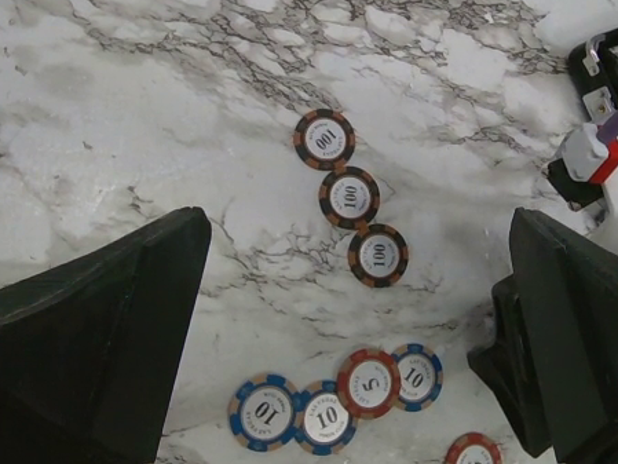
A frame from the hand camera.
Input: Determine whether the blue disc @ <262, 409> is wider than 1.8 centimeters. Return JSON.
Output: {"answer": true}
